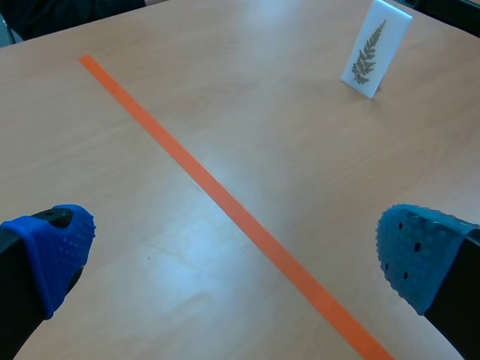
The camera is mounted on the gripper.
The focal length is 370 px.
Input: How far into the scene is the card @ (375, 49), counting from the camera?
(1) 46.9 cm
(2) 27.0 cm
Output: 1
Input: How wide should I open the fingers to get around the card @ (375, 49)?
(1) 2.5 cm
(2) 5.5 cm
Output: 2
